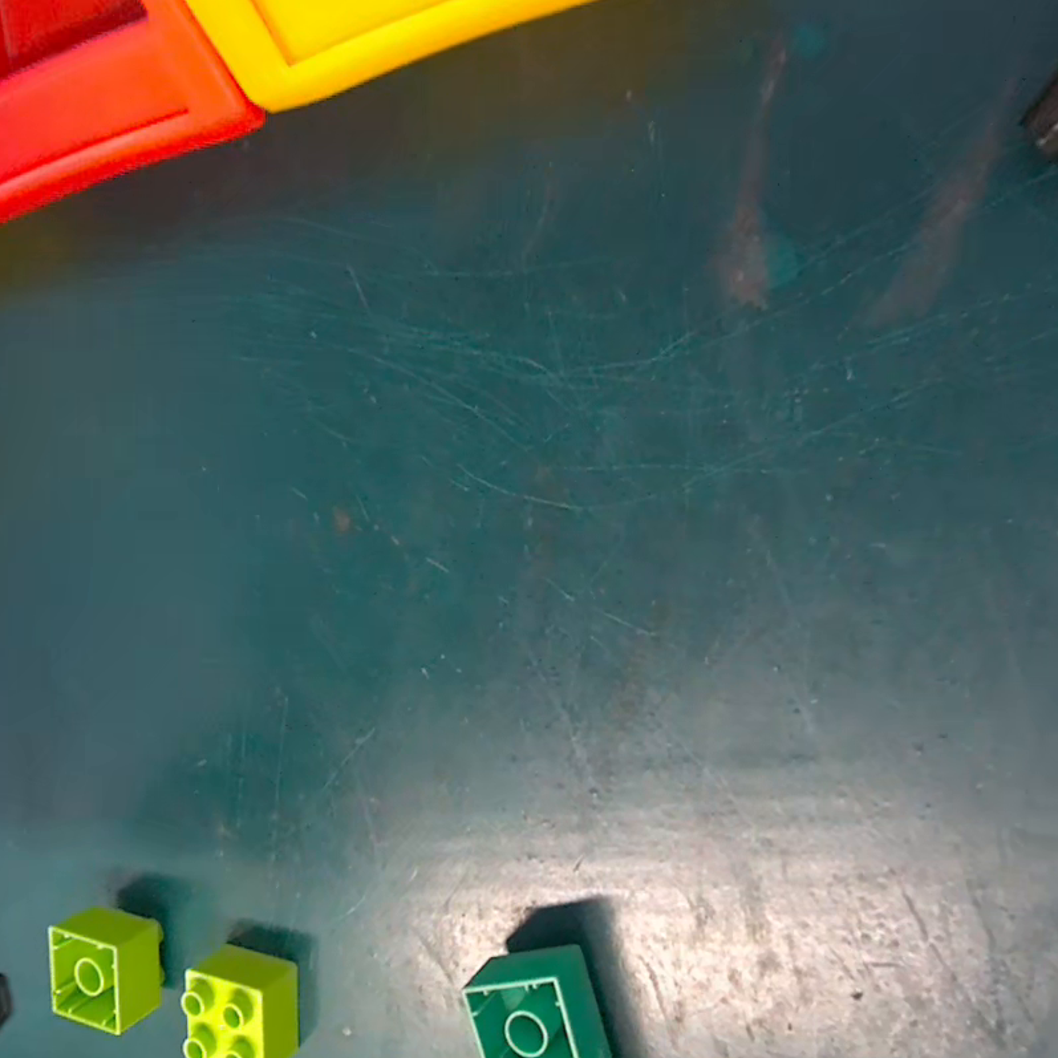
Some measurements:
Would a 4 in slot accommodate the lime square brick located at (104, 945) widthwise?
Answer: Yes
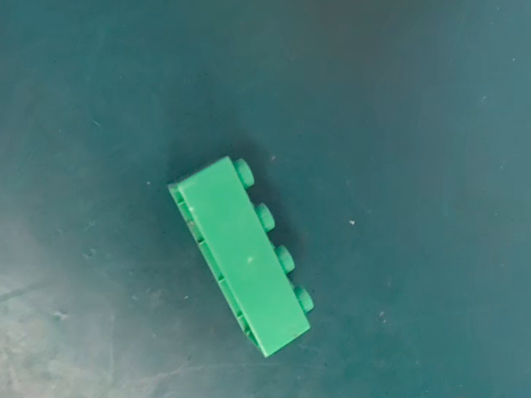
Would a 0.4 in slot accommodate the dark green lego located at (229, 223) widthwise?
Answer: No
